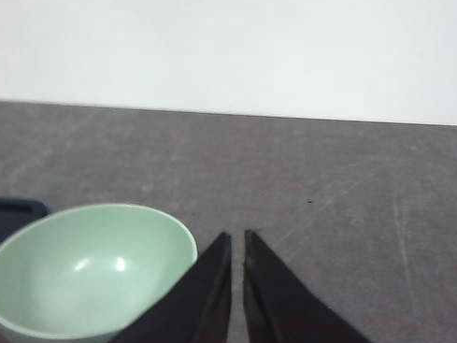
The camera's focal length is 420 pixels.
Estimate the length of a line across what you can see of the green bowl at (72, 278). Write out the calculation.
Physical size ~ 13.7 cm
Edge pixels: (3, 333), (157, 210)
Apparent size = sqrt((157 - 3)**2 + (333 - 210)**2) = 197 px
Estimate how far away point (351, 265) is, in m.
0.379
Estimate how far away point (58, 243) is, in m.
0.333
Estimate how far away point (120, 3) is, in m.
0.679
